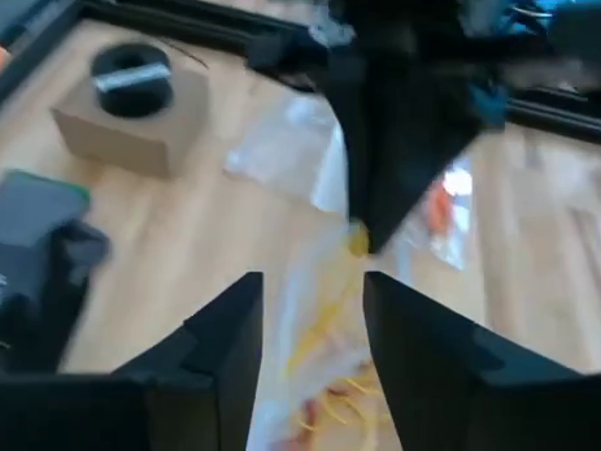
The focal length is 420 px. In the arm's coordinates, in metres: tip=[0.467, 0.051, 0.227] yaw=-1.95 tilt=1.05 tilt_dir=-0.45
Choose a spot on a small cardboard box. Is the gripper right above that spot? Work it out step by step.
Small cardboard box: pixel (144, 144)
Going straight down, the gripper lands: below the picture
Offset right in the picture ~ -0.111 m
Offset up in the picture ~ 0.232 m
Picture right, in the arm's axes = (cos(yaw), sin(yaw)) = (cos(-1.95), sin(-1.95)) = (-0.370, -0.929)
Picture up, in the arm's axes = (-sin(yaw), cos(yaw)) = (0.929, -0.370)
Move = offset right * picture right + offset up * picture up = -0.111 * (-0.370, -0.929) + 0.232 * (0.929, -0.370) = (0.257, 0.017) m
Target = tip + move = (0.467, 0.051) + (0.257, 0.017) = (0.724, 0.068) m
Distance to move = sqrt(0.257**2 + 0.017**2) = 0.258 m
Lined up (within 0.02 m)? 0.258 >= 0.02, so no
